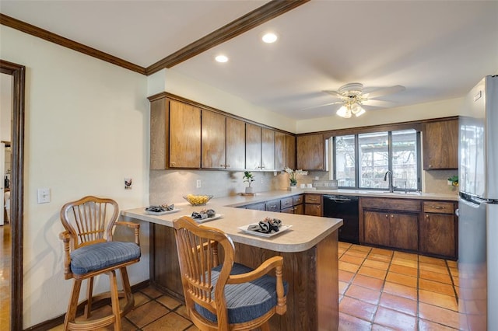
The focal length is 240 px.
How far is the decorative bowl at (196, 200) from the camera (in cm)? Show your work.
Opposite edges: (183, 197), (212, 198)
True span ≈ 34.6 cm
Apparent span = √((212 - 183)² + (198 - 197)²) = 29 px
Depth = focal length · true span / apparent span = 240 · 34.6 / 29 = 286.3 cm
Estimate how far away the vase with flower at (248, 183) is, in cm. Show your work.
Opposite edges: (248, 171), (248, 194)
True span ≈ 39.3 cm
Apparent span = 194 - 171 = 23 px
Depth = focal length · true span / apparent span = 240 · 39.3 / 23 = 410.1 cm
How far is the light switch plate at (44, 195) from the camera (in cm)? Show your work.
Opposite edges: (43, 188), (43, 203)
True span ≈ 13.2 cm
Apparent span = 203 - 188 = 15 px
Depth = focal length · true span / apparent span = 240 · 13.2 / 15 = 211.2 cm
